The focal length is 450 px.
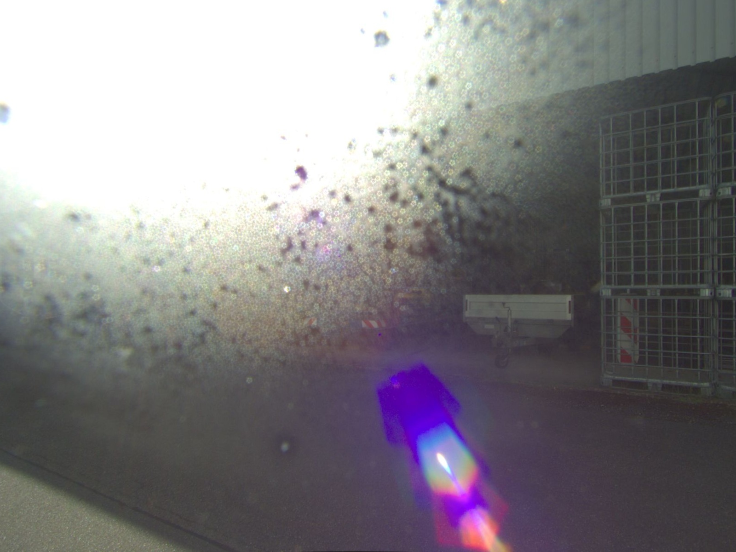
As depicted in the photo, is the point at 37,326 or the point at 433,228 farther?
the point at 433,228

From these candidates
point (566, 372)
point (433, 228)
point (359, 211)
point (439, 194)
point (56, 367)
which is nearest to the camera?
point (566, 372)

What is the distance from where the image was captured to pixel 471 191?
16.8 m

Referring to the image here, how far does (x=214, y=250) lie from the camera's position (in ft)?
101

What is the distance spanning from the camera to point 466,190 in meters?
16.5

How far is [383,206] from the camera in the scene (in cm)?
1934

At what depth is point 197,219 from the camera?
22.6 metres

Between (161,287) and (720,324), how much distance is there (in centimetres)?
1893

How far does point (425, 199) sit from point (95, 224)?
64.6 ft

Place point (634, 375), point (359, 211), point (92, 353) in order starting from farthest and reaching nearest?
point (359, 211) > point (92, 353) > point (634, 375)

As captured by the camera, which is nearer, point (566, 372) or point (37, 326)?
point (566, 372)

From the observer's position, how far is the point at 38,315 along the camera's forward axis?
1547 cm

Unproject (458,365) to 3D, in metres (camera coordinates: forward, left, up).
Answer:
(7.67, -1.52, -1.46)

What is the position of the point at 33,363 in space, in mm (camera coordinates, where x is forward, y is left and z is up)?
(8304, 6327, -1595)

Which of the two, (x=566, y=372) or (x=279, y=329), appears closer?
(x=566, y=372)

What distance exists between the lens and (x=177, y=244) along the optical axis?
99.1 feet

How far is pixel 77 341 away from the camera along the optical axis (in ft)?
38.0

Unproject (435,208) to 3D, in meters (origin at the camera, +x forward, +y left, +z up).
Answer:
(19.24, -2.83, 2.74)

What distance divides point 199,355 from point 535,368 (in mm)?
6428

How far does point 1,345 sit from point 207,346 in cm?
552

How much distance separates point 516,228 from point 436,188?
19.8 feet

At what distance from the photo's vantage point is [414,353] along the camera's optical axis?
9119mm

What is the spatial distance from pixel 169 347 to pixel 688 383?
356 inches
